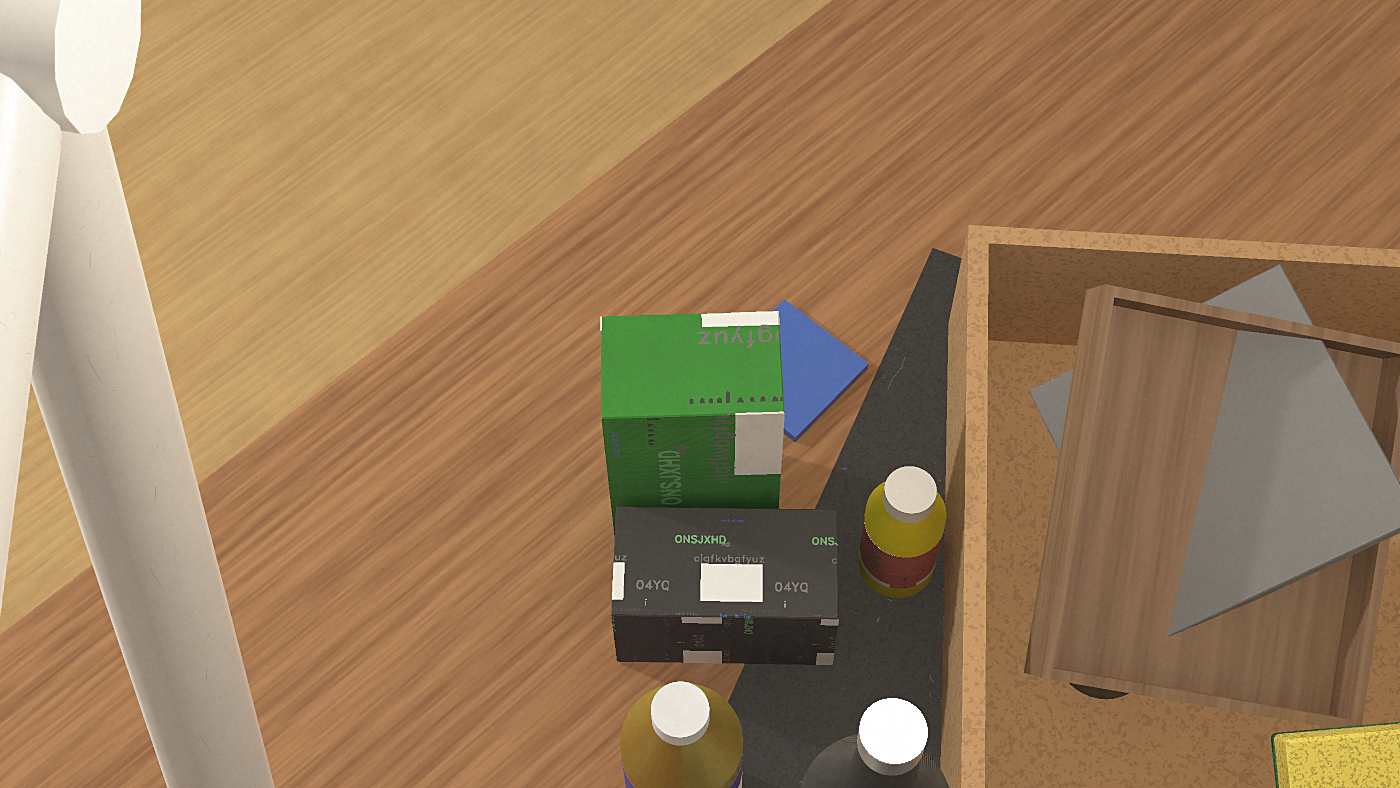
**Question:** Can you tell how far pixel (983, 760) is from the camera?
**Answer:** From where the picture was taken, pixel (983, 760) is about 106.5 cm away.

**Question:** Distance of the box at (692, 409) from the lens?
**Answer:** As far as I can tell, the box at (692, 409) is 110.1 cm from the camera.

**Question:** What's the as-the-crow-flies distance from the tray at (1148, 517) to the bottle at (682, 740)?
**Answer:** The actual distance between the tray at (1148, 517) and the bottle at (682, 740) is close to 29.7 cm.

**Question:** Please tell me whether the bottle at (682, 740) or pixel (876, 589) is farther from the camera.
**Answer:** Of the bottle at (682, 740) and pixel (876, 589), the one with the larger depth is pixel (876, 589).

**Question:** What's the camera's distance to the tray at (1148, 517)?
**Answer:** The depth of the tray at (1148, 517) is 112.4 cm.

